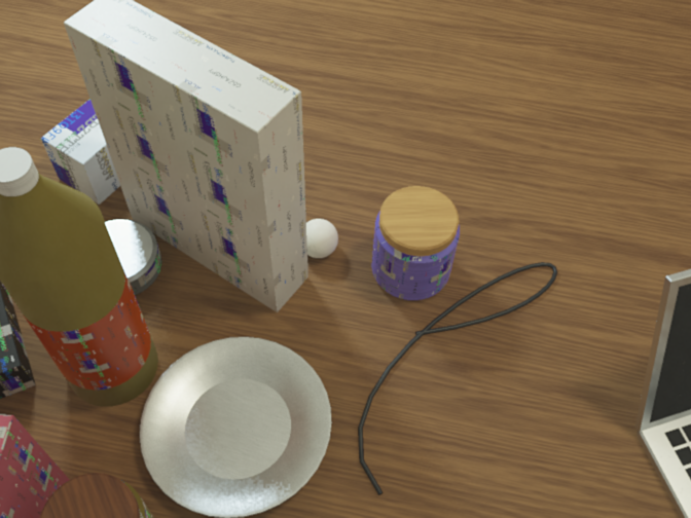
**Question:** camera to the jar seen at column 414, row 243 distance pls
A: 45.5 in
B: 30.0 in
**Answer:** B: 30.0 in

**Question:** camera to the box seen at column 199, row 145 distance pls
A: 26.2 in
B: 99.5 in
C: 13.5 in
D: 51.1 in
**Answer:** A: 26.2 in

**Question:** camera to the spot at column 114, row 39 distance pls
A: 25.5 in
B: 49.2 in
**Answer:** A: 25.5 in

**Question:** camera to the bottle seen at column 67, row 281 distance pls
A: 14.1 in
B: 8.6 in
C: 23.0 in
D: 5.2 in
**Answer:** C: 23.0 in

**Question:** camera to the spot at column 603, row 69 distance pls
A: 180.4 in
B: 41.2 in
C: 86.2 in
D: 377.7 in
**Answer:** B: 41.2 in

